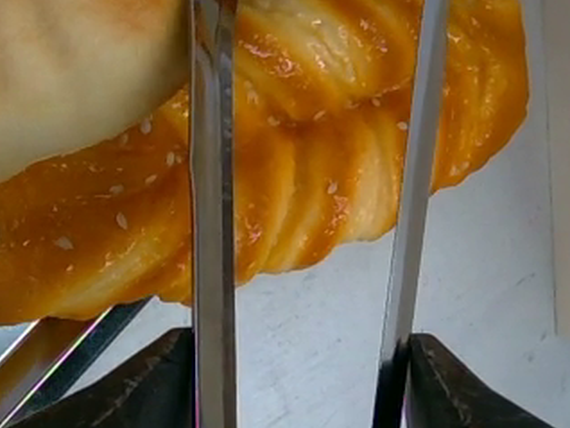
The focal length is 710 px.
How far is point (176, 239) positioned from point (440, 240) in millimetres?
180

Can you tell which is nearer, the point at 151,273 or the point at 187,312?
the point at 151,273

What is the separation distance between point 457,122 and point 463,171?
2.3cm

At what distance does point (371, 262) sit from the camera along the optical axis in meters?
0.327

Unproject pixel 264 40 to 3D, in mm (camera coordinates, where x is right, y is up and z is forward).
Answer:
(-6, 54, 227)

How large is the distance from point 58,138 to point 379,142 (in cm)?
12.5

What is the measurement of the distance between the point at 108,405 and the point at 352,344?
0.239m

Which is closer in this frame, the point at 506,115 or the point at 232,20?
the point at 232,20

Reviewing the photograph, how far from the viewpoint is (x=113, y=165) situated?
0.660 feet

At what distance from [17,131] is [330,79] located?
11.7cm

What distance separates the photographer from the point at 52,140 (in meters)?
0.158

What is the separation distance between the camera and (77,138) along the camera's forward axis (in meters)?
0.161

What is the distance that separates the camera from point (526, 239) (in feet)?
1.316

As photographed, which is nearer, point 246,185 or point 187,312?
point 246,185

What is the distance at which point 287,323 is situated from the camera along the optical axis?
0.303 m

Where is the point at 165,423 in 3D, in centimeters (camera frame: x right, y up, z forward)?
(-2.0, -3.6, 12.0)

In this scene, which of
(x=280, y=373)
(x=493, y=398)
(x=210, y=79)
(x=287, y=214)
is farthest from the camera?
(x=280, y=373)

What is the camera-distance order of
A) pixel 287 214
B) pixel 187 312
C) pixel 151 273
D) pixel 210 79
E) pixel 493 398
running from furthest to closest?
1. pixel 187 312
2. pixel 287 214
3. pixel 151 273
4. pixel 210 79
5. pixel 493 398

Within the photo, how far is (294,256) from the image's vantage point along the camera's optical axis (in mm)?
238

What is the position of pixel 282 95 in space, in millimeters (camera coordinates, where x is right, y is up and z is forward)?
(-1, 38, 232)

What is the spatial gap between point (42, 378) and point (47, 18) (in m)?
0.135

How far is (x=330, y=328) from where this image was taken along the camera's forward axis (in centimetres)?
31.9

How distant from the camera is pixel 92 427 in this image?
9.2cm
